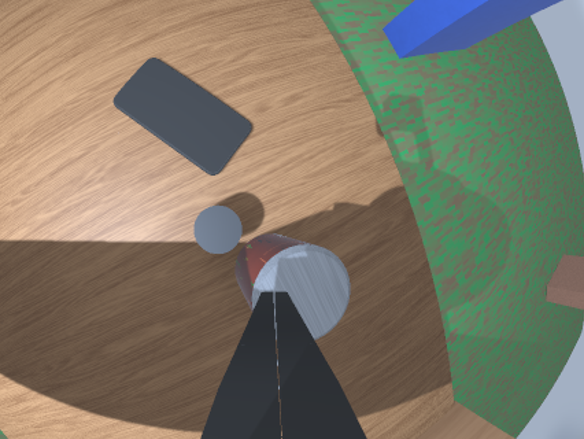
Query: How far away from the viewer does the can near (296,276) sit? (Unit: cm) No need to be exact. Digits only.
Result: 18
Query: please estimate depth for the phone near (183,115)
(Unit: cm) No need to be exact. Digits only.
Result: 25
Query: Quick one: depth of the cylinder near (217,229)? (Unit: cm) No need to be exact. Digits only.
Result: 22
Query: distance from camera to point (10,247)? (Unit: cm) No need to be exact. Digits only.
Result: 20
Query: Check whether the distance from the camera to point (207,364) exceeds 19 centimetres. (yes/no)
Result: yes
Query: please estimate depth for point (143,106)
(Unit: cm) No need to be exact. Digits only.
Result: 24
